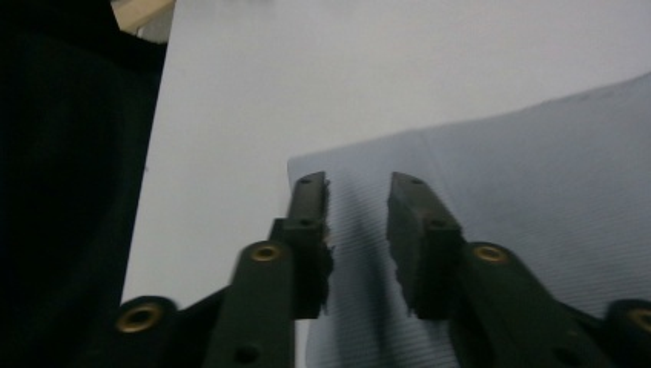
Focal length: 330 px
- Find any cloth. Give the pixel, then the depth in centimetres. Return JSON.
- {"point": [536, 177], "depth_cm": 12.9}
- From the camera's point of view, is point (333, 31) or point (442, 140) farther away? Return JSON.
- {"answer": "point (333, 31)"}
